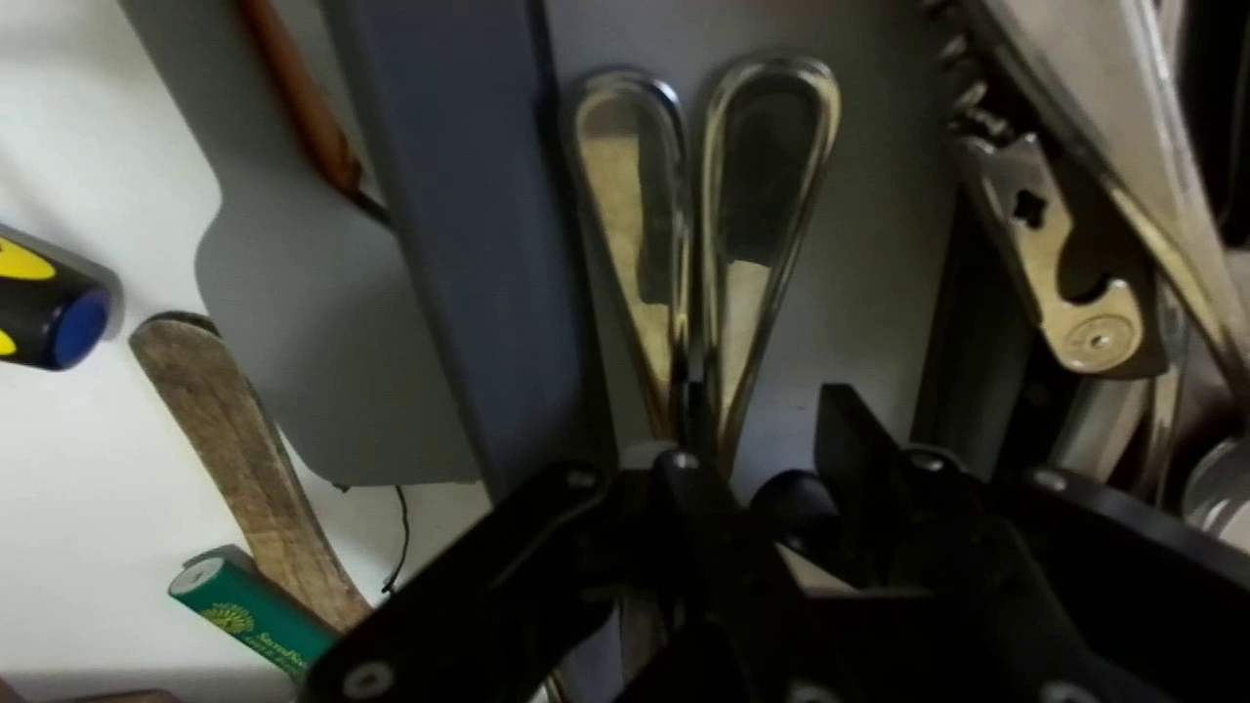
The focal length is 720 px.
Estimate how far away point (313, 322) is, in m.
0.17
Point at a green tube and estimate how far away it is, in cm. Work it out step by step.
Location: (223, 592)
Endpoints: (235, 638), (270, 585)
Apparent size = √((270 − 235)² + (638 − 585)²) = 64 px
Real size ≈ 2.2 cm
Depth = focal length × real size / apparent size = 720 × 2.2 / 64 = 24.8 cm
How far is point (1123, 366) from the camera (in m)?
0.15
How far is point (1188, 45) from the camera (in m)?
0.13
